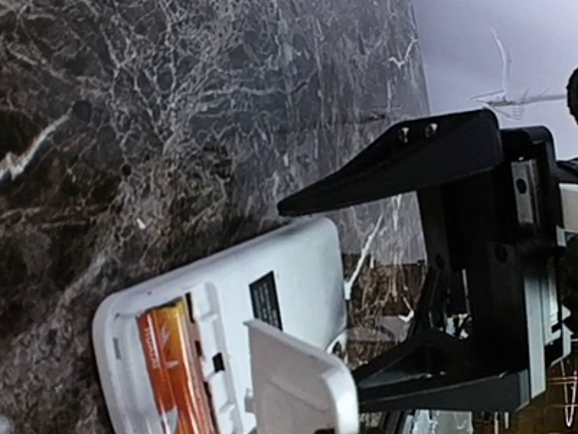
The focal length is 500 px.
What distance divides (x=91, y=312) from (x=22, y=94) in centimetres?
5.3

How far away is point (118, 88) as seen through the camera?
125 millimetres

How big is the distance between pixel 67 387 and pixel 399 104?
39.7 centimetres

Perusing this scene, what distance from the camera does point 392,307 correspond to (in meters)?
0.37

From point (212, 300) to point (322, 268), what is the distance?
0.242 ft

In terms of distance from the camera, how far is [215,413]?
129 mm

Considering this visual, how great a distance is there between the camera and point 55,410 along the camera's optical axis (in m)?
0.10

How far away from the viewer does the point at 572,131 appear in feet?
1.97

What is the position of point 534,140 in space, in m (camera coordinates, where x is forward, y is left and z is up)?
(0.168, -0.092, 0.028)

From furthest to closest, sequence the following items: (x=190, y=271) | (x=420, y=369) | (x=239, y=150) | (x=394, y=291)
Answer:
(x=394, y=291), (x=420, y=369), (x=239, y=150), (x=190, y=271)

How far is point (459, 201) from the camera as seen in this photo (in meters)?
0.21

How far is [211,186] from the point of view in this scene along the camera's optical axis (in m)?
0.16

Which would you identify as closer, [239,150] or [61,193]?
[61,193]

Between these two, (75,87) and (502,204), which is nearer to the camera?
(75,87)

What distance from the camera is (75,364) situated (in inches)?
4.18

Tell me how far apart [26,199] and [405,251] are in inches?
14.14

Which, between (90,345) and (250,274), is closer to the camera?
(90,345)

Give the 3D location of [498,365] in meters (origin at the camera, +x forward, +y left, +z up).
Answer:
(0.180, -0.082, -0.061)

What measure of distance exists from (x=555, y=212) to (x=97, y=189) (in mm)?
161

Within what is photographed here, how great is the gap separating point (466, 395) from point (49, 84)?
0.17m

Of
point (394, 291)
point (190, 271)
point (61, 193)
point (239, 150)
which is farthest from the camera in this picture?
point (394, 291)

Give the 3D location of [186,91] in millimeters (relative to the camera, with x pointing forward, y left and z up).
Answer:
(152, 33, 39)

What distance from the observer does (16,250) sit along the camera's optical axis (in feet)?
0.31
